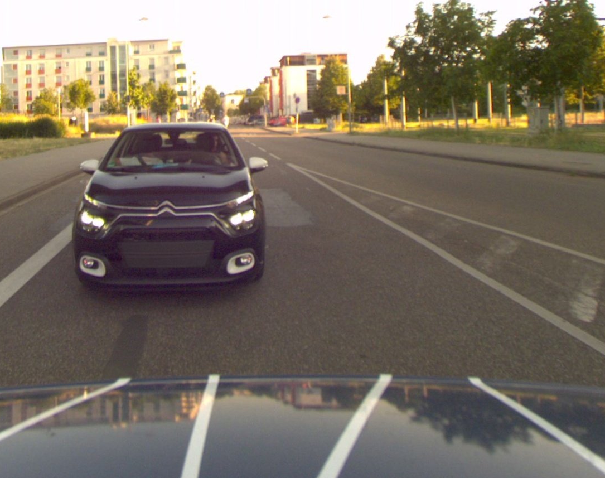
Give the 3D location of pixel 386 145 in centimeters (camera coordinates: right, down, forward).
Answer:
(385, -451, 2484)

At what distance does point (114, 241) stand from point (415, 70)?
28319mm

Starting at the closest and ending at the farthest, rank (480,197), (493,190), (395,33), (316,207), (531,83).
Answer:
(316,207), (480,197), (493,190), (531,83), (395,33)

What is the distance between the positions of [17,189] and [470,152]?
51.2ft

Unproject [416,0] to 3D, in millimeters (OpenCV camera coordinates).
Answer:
(6384, -13234, 27744)

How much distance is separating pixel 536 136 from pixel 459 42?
277 inches

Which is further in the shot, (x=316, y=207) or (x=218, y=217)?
(x=316, y=207)

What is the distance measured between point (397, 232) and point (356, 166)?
9.06 metres

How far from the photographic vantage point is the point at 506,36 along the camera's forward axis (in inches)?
796

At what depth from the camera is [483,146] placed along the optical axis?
21.6 meters

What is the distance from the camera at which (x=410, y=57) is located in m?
27.6

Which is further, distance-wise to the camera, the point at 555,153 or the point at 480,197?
the point at 555,153

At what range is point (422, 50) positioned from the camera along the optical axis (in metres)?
27.5

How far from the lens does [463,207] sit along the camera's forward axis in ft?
31.1

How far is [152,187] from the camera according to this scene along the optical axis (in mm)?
4563

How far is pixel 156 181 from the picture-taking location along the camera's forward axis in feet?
16.1

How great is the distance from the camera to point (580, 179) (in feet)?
44.1

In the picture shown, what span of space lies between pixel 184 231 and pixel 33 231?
420 cm

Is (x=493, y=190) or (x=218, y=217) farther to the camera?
(x=493, y=190)

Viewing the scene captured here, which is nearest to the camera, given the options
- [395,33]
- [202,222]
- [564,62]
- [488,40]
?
[202,222]

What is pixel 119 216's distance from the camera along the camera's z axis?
396 cm

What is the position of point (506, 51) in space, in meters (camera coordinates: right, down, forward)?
(7.94, -7.43, 20.59)

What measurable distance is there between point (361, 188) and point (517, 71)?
14.7 metres
